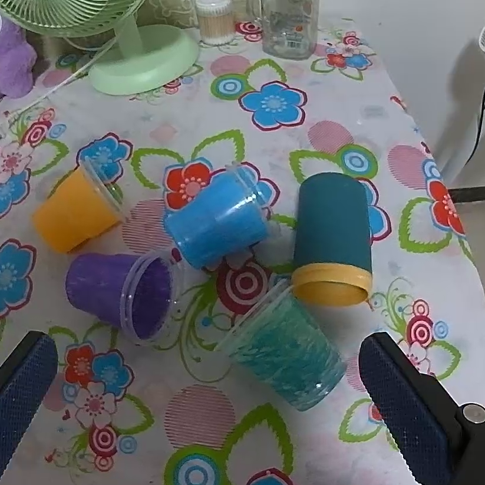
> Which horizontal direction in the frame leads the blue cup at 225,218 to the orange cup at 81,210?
Left
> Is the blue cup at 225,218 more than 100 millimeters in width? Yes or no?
No
